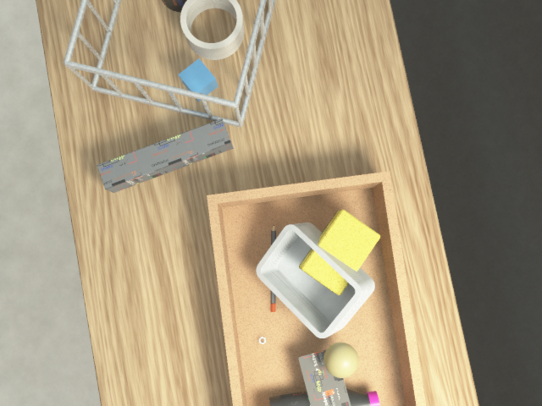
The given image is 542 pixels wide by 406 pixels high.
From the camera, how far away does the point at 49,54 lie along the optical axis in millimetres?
883

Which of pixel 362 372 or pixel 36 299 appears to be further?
pixel 36 299

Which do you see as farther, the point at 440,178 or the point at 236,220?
the point at 440,178

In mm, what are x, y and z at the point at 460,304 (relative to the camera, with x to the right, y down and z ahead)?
(420, 225, 1245)

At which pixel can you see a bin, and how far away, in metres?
(306, 289), 0.819 metres

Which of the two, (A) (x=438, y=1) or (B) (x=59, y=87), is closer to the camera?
(B) (x=59, y=87)

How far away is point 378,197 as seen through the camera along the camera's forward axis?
831 millimetres

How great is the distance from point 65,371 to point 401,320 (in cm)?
117.7

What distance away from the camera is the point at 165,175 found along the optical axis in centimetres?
86.5

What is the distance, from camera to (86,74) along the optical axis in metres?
0.88

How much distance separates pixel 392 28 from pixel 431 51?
0.883 feet

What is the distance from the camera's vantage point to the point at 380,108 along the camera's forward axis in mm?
875

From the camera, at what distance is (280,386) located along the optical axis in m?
0.83

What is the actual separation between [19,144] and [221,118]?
1.08 metres

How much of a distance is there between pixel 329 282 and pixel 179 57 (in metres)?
0.42

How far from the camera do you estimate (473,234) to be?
1.08 m

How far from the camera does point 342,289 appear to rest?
29.80 inches

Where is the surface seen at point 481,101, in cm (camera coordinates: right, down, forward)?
(35.0, -17.0, 93.2)
